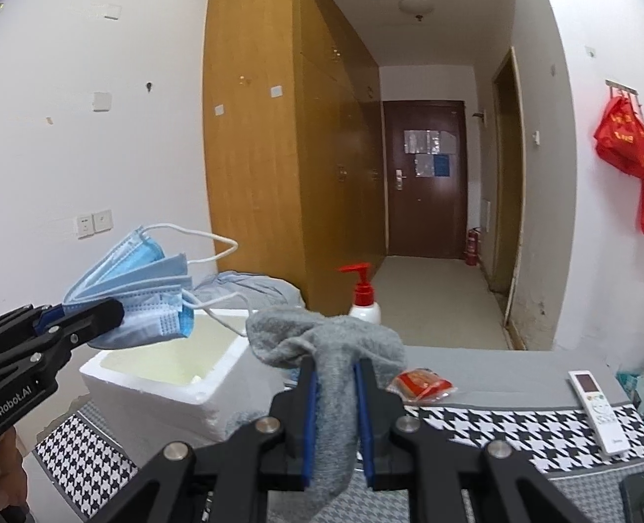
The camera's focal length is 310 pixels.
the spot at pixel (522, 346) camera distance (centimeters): 149
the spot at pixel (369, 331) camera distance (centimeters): 13
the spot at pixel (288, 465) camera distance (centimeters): 6
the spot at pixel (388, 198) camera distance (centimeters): 376
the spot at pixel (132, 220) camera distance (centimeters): 117
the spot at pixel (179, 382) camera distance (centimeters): 34
